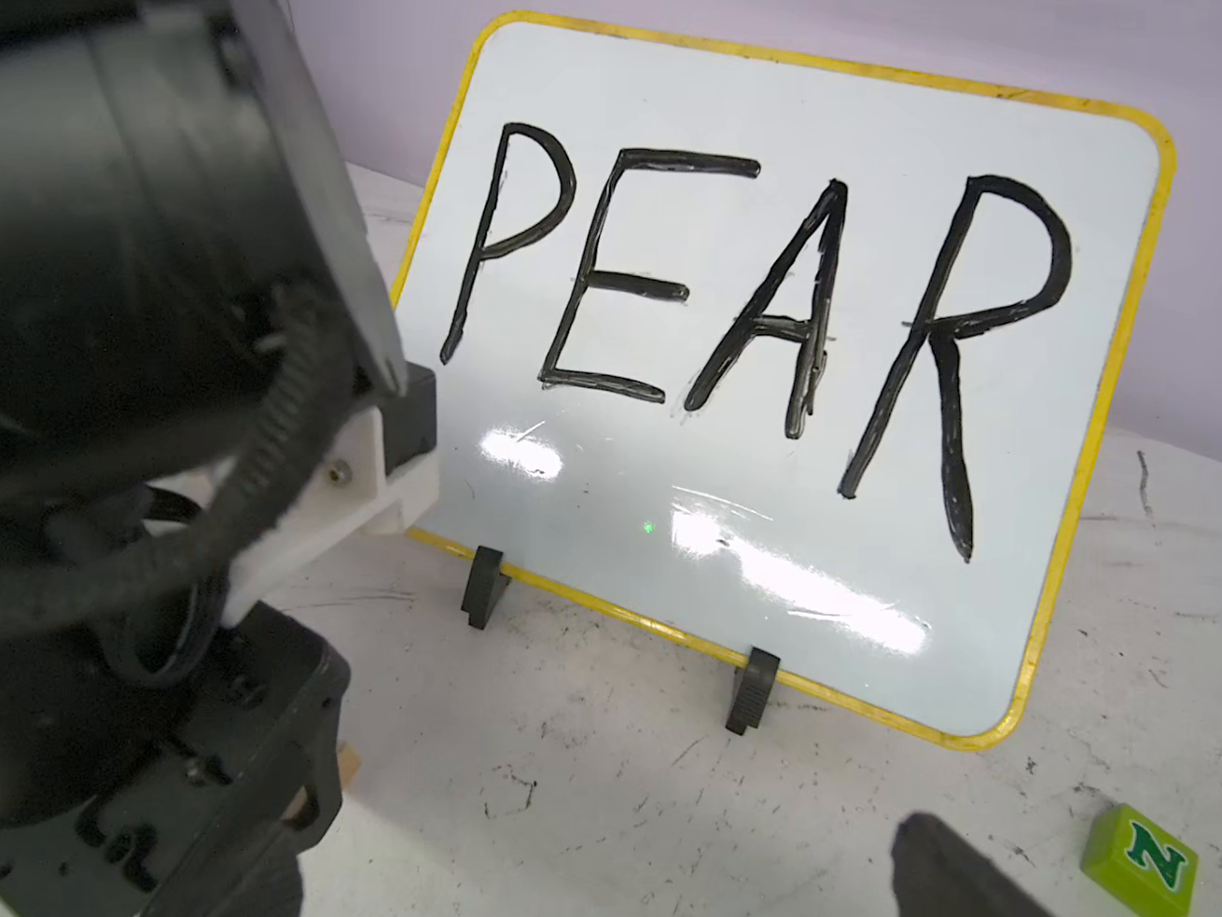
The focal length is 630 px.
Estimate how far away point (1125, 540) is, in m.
0.404
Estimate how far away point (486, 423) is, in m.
0.333
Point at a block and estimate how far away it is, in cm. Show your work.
Pixel: (1143, 864)
Edge pixels: (1119, 900), (1166, 832)
Size in pixels = √((1166 − 1119)² + (900 − 832)²) = 83 px
Real size ≈ 3.3 cm
Distance from the camera = focal length × real size ÷ size in pixels = 630 × 3.3 ÷ 83 = 25.0 cm
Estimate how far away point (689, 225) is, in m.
0.321
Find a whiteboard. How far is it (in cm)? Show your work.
Pixel: (676, 510)
Edge pixels: (408, 254), (1097, 443)
Size in pixels = √((1097 − 408)² + (443 − 254)²) = 714 px
Real size ≈ 34.9 cm
Distance from the camera = focal length × real size ÷ size in pixels = 630 × 34.9 ÷ 714 = 30.8 cm
